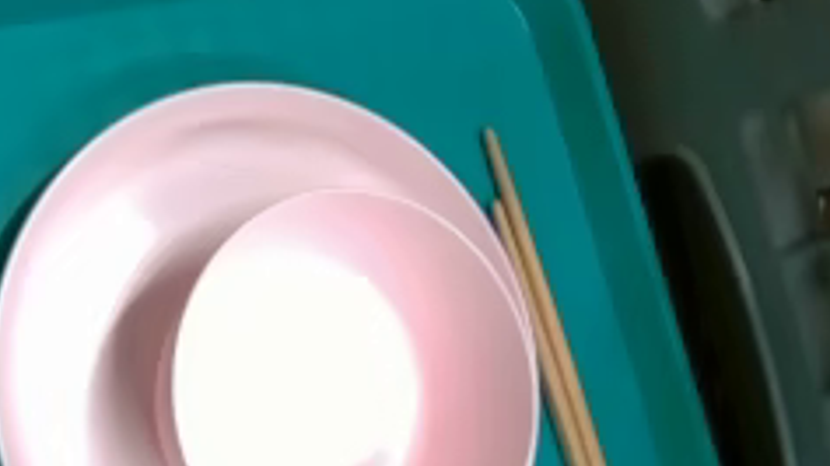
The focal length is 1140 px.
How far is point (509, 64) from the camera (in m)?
0.427
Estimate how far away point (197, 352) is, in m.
0.352
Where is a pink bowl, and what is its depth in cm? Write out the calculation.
Position in the image: (351, 362)
Opposite edges: (173, 397), (537, 397)
Size in pixels = 537 - 173 = 364 px
True size: about 11.5 cm
Depth = focal length * true size / size in pixels = 1140 * 11.5 / 364 = 36.0 cm
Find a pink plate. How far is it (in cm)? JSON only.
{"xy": [229, 148], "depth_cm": 36.1}
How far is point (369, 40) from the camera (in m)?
0.404
